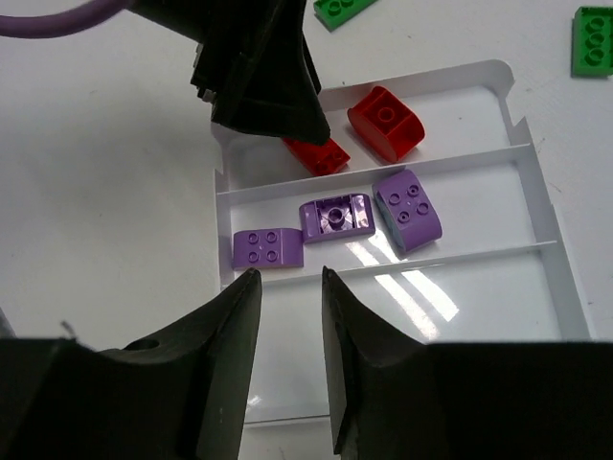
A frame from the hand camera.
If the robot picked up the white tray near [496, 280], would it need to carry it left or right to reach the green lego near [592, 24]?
Right.
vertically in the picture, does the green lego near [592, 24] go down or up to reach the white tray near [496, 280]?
Down.
